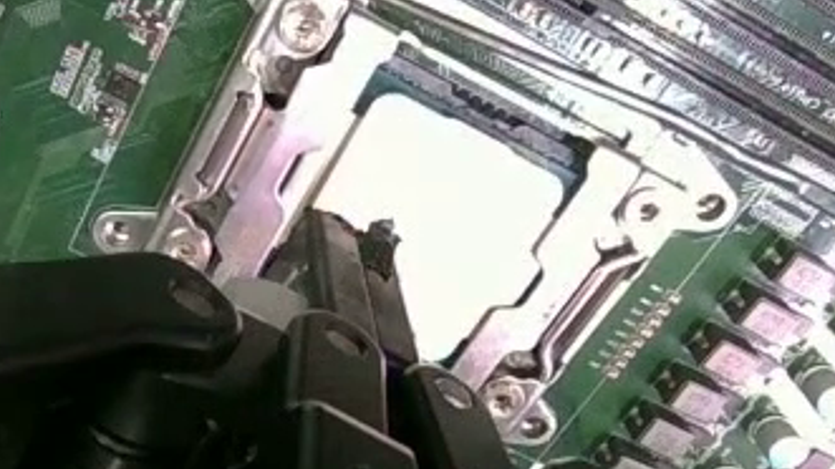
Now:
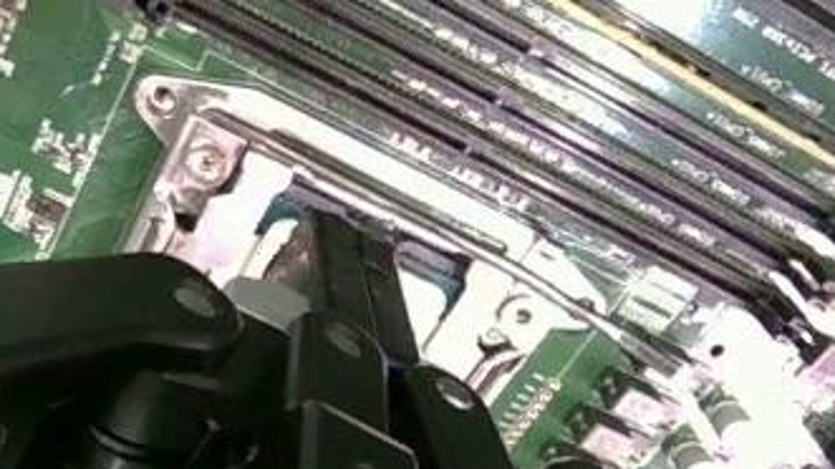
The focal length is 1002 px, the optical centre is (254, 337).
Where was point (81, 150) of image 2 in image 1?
[160, 17]
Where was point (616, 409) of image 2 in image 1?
[745, 324]
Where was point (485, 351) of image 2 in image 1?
[602, 254]
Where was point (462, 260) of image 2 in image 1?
[583, 148]
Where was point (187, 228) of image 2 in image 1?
[277, 106]
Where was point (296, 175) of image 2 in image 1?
[402, 43]
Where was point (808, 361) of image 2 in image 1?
out of view
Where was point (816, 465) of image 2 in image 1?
out of view
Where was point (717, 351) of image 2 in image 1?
out of view
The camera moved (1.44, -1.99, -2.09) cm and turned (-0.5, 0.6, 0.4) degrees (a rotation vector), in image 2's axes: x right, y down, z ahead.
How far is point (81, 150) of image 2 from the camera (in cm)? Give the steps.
Match in image 1: (160, 17)
Lens distortion: small
Corrected for the turn = (160, 17) rotated by (0.5, -0.6, -0.4) degrees = (147, 8)
Disparity in y = 8 - 150 = -142 px
Pixels from centre = 8 - 337 = -329 px
Depth = (focal length · move down - pixels from centre · move ahead) / disparity = (1002 · (-1.99) - (-329) · (-2.09)) / (-142) = (-1993.98 - 687.61) / (-142) = -2681.59 / (-142) = 18.9 cm
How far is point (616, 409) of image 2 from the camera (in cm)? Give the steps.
Match in image 1: (745, 324)
Lens distortion: small
Corrected for the turn = (745, 324) rotated by (0.5, -0.6, -0.4) degrees = (732, 312)
Disparity in x = 732 - 616 = 116 px
Pixels from centre = 732 - 254 = 478 px
Depth = (focal length · move right - pixels from centre · move ahead) / disparity = (1002 · 1.44 - 478 · (-2.09)) / 116 = (1442.88 - (-999.02)) / 116 = 2441.9 / 116 = 21.1 cm
